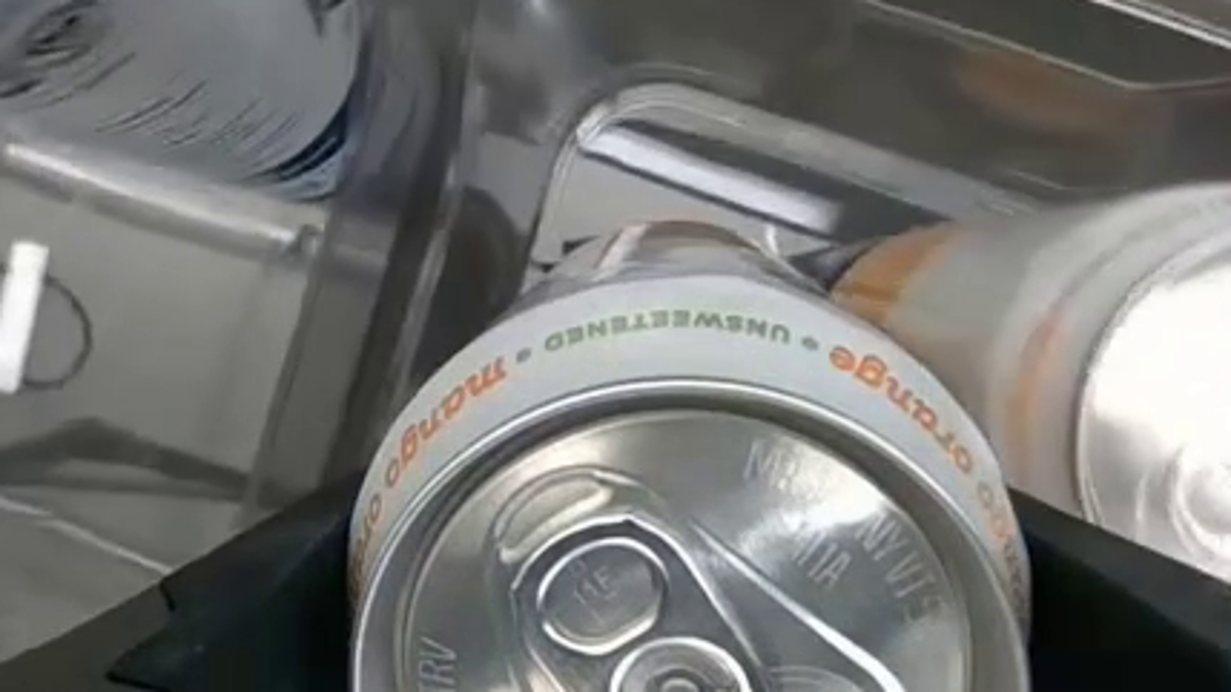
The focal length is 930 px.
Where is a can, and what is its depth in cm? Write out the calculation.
Location: (695, 569)
Edges: (354, 538), (1020, 538)
Apparent size = 1020 − 354 = 666 px
Physical size ≈ 6.0 cm
Distance from the camera = focal length × physical size ÷ apparent size = 930 × 6.0 ÷ 666 = 8.4 cm
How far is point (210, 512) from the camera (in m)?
0.25
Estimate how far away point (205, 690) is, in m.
0.06
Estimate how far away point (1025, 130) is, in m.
0.24
